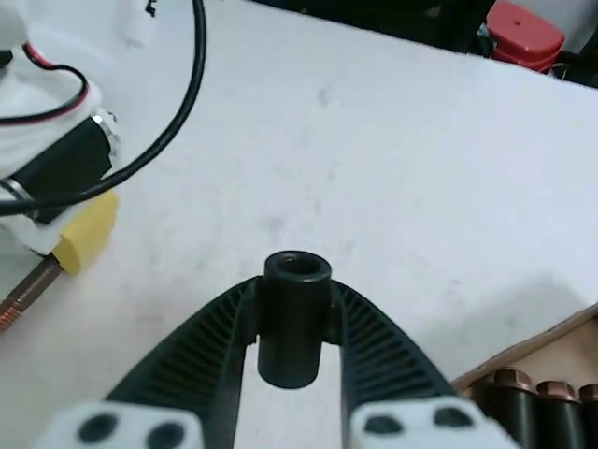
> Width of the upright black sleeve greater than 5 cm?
no
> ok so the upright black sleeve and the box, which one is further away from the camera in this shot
It would be the box.
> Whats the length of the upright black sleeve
4 cm, roughly.
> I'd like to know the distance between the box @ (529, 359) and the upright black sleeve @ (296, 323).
Looks like 16 cm.
